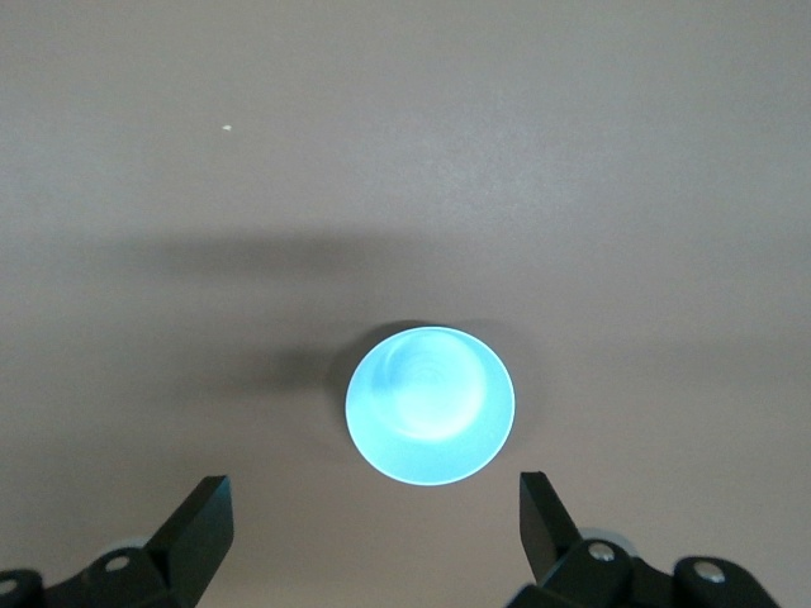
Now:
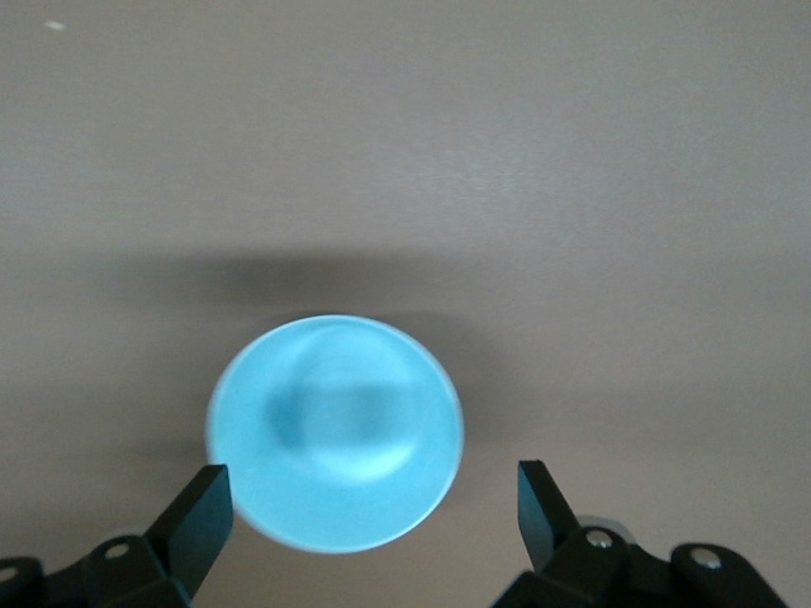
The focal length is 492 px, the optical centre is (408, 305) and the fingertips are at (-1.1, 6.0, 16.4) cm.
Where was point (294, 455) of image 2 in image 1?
[391, 420]
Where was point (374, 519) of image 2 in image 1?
[451, 463]
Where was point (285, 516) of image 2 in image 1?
[390, 461]
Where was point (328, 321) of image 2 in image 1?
[416, 327]
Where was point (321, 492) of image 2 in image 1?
[411, 445]
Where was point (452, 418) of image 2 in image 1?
[507, 393]
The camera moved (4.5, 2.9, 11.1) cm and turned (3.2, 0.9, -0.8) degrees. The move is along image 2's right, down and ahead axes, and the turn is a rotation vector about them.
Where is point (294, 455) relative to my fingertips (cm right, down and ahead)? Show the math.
Same point in image 1: (391, 420)
Lens distortion: small
With the camera's turn undone = (391, 420) rotated by (-3.2, -0.9, 0.8) degrees = (381, 449)
Shift in x = 381 − 294 = 87 px
Pixels from centre = 381 − 408 = -27 px
Depth = (focal length × move right − pixels from centre × move ahead) ÷ shift = (492 × 4.5 − (-27) × 11.1) ÷ 87 = (2214 − (-299.7)) ÷ 87 = 2513.7 ÷ 87 = 28.9 cm
Right of the camera = (x − centre x) × depth ÷ focal length = (294 − 408) × 28.9 ÷ 492 = -6.7 cm
Down from the camera = (y − centre y) × depth ÷ focal length = (455 − 305) × 28.9 ÷ 492 = 8.8 cm
From the fingertips = (right, down, depth) − fingertips = (-6.7, 8.8, 28.9) − (-1.1, 6.0, 16.4) = (-5.6, 2.8, 12.5) cm
Between the fingers? no
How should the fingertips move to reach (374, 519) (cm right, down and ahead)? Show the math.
Same point in image 1: (451, 463)
Lens distortion: small
With the camera's turn undone = (451, 463) rotated by (-3.2, -0.9, 0.8) degrees = (442, 494)
Shift in x = 442 − 374 = 68 px
Pixels from centre = 442 − 408 = 34 px
Depth = (focal length × move right − pixels from centre × move ahead) ÷ shift = (492 × 4.5 − 34 × 11.1) ÷ 68 = (2214 − 377.4) ÷ 68 = 1836.6 ÷ 68 = 27.0 cm
Right of the camera = (x − centre x) × depth ÷ focal length = (374 − 408) × 27.0 ÷ 492 = -1.9 cm
Down from the camera = (y − centre y) × depth ÷ focal length = (519 − 305) × 27.0 ÷ 492 = 11.7 cm
From the fingertips = (right, down, depth) − fingertips = (-1.9, 11.7, 27.0) − (-1.1, 6.0, 16.4) = (-0.8, 5.7, 10.6) cm
Between the fingers? no
